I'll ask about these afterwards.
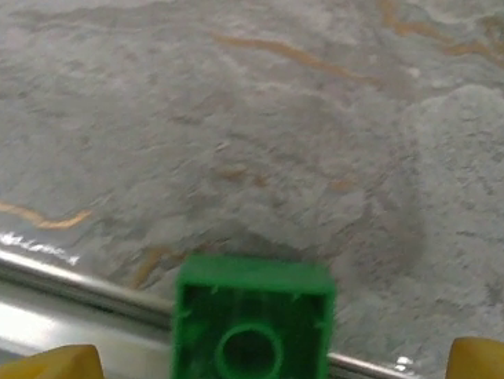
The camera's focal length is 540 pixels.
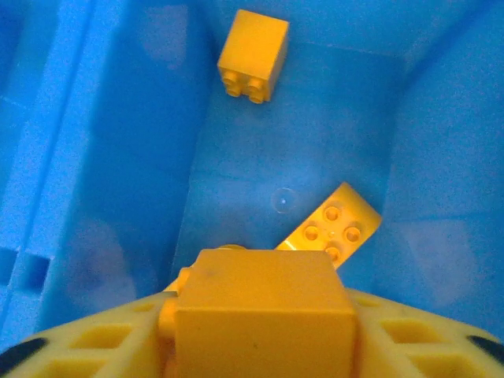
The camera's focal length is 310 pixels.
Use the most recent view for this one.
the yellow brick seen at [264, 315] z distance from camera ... 64 millimeters
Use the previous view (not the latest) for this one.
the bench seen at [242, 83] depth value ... 127 millimeters
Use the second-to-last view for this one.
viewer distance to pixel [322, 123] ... 128 millimeters
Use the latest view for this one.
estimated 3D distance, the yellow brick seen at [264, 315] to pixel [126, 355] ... 28 millimeters
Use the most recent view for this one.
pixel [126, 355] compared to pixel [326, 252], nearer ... pixel [126, 355]
